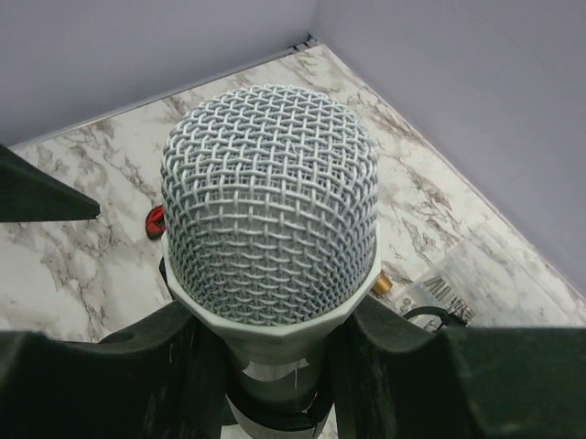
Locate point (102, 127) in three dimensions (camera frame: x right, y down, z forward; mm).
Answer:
(-299, -145, 551)

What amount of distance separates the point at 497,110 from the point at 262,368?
2.009ft

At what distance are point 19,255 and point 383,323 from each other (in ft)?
1.671

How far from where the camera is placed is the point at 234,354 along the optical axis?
0.093 m

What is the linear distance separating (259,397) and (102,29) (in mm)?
570

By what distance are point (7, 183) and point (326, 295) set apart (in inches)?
7.72

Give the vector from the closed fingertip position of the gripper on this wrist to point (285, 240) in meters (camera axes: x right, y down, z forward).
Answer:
(0.004, -0.016, -0.085)

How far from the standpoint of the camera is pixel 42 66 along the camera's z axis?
485 mm

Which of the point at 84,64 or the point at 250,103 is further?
the point at 84,64

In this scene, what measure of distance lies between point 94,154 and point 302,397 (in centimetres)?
53.8

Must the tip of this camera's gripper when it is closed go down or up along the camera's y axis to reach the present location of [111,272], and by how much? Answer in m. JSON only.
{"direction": "down", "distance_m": 0.045}

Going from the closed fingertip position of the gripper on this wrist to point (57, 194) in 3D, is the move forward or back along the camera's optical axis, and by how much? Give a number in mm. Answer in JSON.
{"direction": "forward", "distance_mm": 53}

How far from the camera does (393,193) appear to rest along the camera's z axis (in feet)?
1.993

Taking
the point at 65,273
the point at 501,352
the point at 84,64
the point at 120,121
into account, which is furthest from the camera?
the point at 120,121

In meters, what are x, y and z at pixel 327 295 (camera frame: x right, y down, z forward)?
(0.007, 0.015, 0.074)

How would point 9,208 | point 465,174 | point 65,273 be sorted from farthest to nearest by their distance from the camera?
point 465,174 > point 65,273 > point 9,208

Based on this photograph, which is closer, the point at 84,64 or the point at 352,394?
the point at 352,394

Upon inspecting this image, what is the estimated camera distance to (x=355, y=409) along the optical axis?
64 mm

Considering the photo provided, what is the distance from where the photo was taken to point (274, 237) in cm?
6.4

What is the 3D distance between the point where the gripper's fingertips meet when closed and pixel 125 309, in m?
0.361

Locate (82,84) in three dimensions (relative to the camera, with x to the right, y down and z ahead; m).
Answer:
(-0.324, -0.209, 0.541)

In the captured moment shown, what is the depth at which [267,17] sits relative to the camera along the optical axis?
679 millimetres

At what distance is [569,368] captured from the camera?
0.031 metres

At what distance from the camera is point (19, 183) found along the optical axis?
188mm

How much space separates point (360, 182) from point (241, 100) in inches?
1.18

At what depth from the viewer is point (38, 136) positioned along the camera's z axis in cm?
54.3

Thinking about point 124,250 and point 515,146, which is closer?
point 124,250
